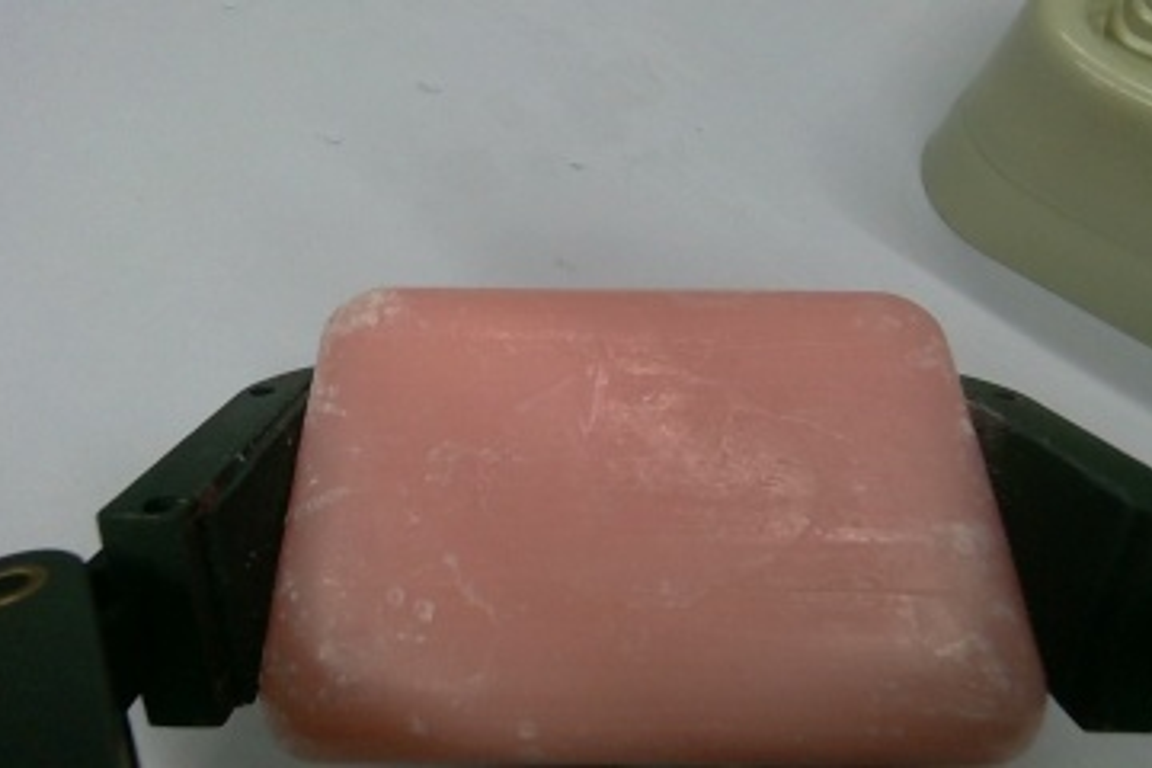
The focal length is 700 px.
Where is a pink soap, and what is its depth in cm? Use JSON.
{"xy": [644, 555], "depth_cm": 6.4}
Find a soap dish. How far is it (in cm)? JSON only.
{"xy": [1083, 152], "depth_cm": 10.1}
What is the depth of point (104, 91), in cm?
14.3
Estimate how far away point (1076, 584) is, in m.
0.07
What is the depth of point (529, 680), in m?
0.06
